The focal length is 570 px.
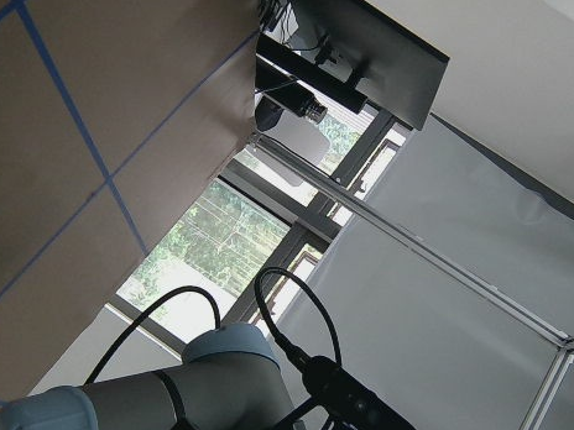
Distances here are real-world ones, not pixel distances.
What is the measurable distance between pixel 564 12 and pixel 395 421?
2.117 metres

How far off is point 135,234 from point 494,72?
192.3cm

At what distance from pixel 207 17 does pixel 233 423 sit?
2.138 feet

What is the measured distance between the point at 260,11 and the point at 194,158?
318 millimetres

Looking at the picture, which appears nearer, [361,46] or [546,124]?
[361,46]

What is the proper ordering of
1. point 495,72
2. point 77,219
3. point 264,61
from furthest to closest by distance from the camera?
point 495,72 > point 264,61 > point 77,219

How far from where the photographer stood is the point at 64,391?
437mm

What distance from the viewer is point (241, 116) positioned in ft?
4.232

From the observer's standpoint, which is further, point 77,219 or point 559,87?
point 559,87

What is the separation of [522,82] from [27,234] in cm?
221.0

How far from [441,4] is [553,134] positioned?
0.785 meters

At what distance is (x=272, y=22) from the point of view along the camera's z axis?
1177 mm

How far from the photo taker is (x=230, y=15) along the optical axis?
966 millimetres

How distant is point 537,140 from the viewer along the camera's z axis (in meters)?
2.668

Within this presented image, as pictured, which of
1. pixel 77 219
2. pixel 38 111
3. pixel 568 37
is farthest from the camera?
pixel 568 37

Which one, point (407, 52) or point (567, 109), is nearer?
point (407, 52)

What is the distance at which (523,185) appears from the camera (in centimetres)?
285.8

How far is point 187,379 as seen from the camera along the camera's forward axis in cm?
47.7

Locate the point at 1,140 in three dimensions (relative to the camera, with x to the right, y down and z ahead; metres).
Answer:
(-0.322, -0.084, 0.673)

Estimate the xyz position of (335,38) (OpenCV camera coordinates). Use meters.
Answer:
(0.092, -0.330, 1.088)

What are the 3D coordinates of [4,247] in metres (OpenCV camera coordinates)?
(-0.386, 0.045, 0.806)

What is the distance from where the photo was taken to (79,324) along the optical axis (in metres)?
1.203

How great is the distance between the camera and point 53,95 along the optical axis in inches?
27.69
